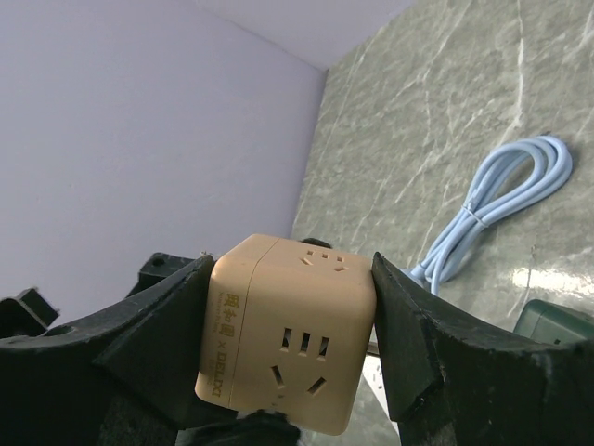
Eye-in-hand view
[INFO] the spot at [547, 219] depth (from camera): 31.2 centimeters
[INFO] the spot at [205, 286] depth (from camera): 13.5 centimeters
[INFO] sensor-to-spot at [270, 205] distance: 80.8 centimeters
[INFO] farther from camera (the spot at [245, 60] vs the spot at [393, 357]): the spot at [245, 60]
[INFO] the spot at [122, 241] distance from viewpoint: 67.5 centimeters
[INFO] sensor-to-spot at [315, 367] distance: 12.0 centimeters
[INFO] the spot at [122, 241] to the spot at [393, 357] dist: 67.4 centimeters
